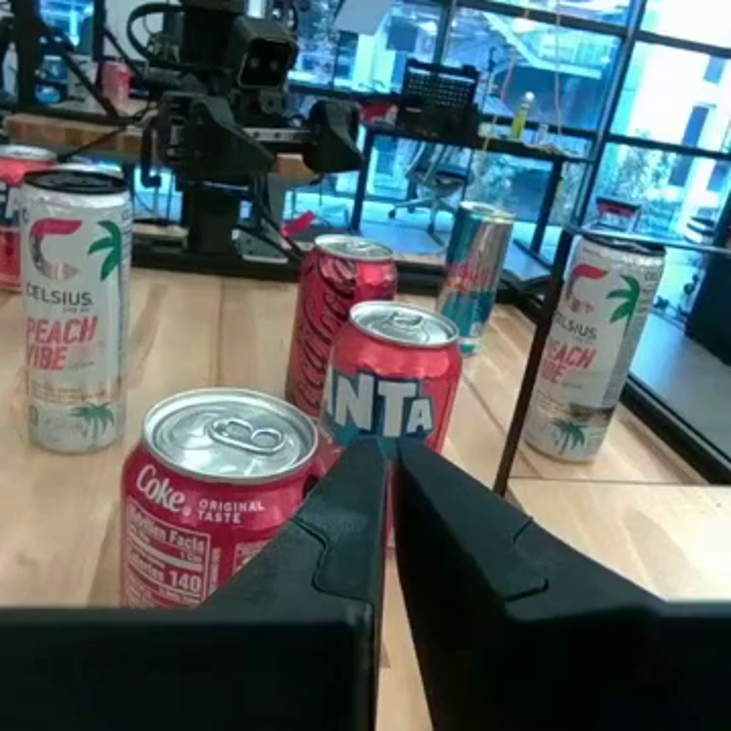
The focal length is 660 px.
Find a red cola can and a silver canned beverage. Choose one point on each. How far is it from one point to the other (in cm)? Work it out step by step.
Red cola can: at (349, 269), depth ≈ 42.2 cm
Silver canned beverage: at (78, 214), depth ≈ 33.3 cm
Gap across the image ≈ 13.9 cm
Depth gap = 42.2 - 33.3 = 8.9 cm
Total distance = sqrt(gap across the image^2 + depth gap^2) = sqrt(13.9^2 + 8.9^2) = 16.5 cm
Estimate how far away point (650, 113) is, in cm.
425.5
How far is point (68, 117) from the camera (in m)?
2.048
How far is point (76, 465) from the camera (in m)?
0.381
